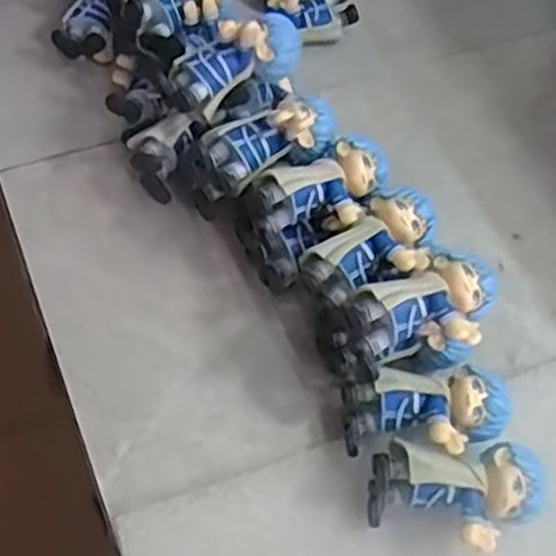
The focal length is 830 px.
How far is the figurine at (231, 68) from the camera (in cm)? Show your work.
Edge pixels: (168, 100), (296, 28)
Physical size ~ 6.0 cm
Size in the image = sqrt((296 - 168)**2 + (100 - 28)**2) = 147 px
Depth = focal length * physical size / size in the image = 830 * 6.0 / 147 = 33.9 cm
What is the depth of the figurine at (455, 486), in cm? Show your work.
Edge pixels: (366, 492), (543, 499)
Physical size ~ 6.3 cm
Size in the image = sqrt((543 - 366)**2 + (499 - 492)**2) = 177 px
Depth = focal length * physical size / size in the image = 830 * 6.3 / 177 = 29.5 cm
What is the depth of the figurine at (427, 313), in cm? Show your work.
Edge pixels: (340, 310), (489, 310)
Physical size ~ 5.4 cm
Size in the image = 489 - 340 = 149 px
Depth = focal length * physical size / size in the image = 830 * 5.4 / 149 = 30.1 cm
